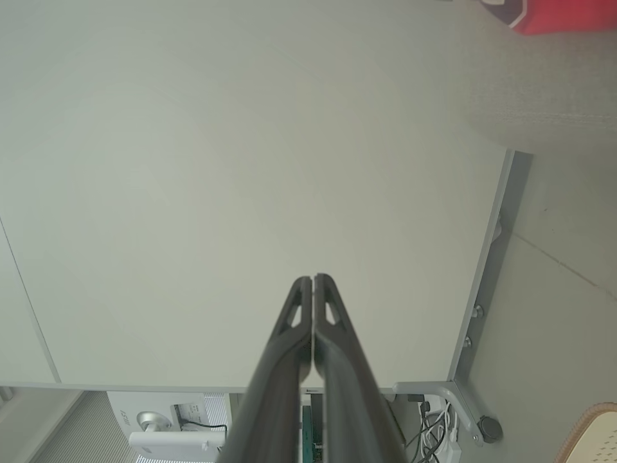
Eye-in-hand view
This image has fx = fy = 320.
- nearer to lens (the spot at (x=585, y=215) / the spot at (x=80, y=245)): The spot at (x=585, y=215)
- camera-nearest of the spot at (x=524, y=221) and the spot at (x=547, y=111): The spot at (x=547, y=111)
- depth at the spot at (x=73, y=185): 0.657 m
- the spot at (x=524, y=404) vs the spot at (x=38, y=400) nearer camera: The spot at (x=524, y=404)
